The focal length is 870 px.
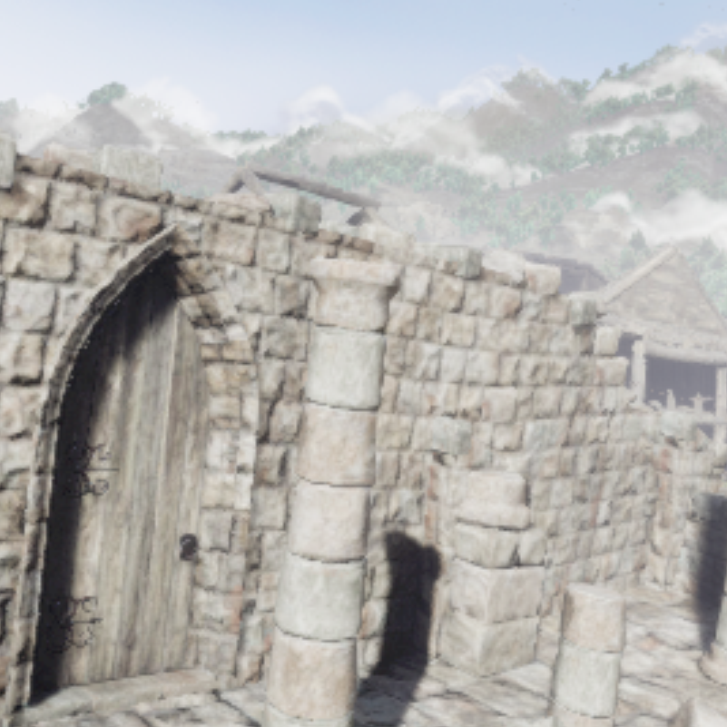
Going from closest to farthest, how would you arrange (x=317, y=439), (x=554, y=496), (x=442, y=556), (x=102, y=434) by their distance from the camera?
1. (x=317, y=439)
2. (x=102, y=434)
3. (x=442, y=556)
4. (x=554, y=496)

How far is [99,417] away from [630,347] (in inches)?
1075

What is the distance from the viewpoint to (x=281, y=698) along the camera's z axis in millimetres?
5772

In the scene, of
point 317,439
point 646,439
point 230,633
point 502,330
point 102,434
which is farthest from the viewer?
point 646,439

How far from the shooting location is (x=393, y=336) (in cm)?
954

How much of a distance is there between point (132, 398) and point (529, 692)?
5.37 m

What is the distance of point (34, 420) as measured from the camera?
699 centimetres

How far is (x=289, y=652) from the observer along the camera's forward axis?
18.9 feet

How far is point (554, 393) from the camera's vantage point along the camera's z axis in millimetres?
11526

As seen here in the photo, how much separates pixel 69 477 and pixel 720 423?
28053 millimetres

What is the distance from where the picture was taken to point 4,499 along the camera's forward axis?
6917 mm

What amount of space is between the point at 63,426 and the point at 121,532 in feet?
3.75

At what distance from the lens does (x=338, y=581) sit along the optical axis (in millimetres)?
5730

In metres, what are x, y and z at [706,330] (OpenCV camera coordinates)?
(13.80, -1.32, 34.78)

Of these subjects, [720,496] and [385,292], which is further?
[720,496]

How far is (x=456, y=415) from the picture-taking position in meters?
10.3

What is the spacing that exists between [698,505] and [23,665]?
10.3 metres

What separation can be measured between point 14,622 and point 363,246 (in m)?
4.78

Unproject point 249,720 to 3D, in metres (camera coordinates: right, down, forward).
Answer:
(-1.01, 3.16, 7.82)

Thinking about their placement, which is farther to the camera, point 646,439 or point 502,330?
point 646,439

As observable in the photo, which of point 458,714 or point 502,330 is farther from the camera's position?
point 502,330

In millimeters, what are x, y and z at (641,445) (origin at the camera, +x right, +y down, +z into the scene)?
(4277, 1253, 13376)

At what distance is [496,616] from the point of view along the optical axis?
386 inches
